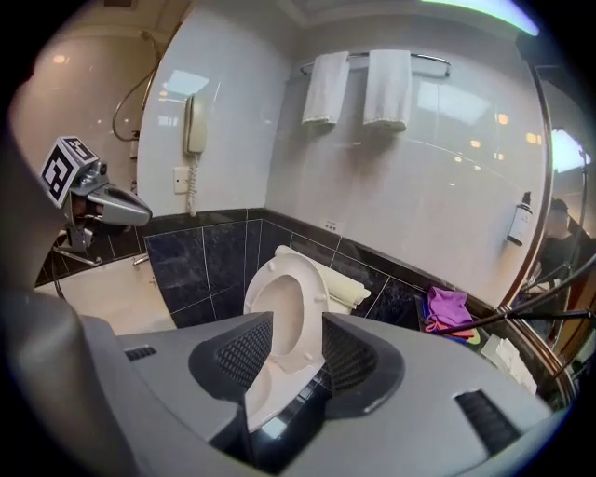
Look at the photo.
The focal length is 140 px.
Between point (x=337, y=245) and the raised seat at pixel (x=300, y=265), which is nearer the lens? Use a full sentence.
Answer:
Between point (x=337, y=245) and the raised seat at pixel (x=300, y=265), the nearer to the camera turns out to be the raised seat at pixel (x=300, y=265).
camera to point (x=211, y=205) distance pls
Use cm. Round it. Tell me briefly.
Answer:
In camera coordinates, point (x=211, y=205) has a depth of 52 centimeters.
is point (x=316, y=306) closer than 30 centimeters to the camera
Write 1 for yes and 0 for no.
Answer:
0
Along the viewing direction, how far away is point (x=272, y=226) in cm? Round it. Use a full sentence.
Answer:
The estimated depth of point (x=272, y=226) from the camera is 76 centimeters.
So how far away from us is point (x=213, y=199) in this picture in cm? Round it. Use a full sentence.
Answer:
Seen from the camera, point (x=213, y=199) lies at a depth of 52 centimeters.
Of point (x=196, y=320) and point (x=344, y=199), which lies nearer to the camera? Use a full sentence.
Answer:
Comparing point (x=196, y=320) and point (x=344, y=199), the smaller distance from the camera belongs to point (x=344, y=199).
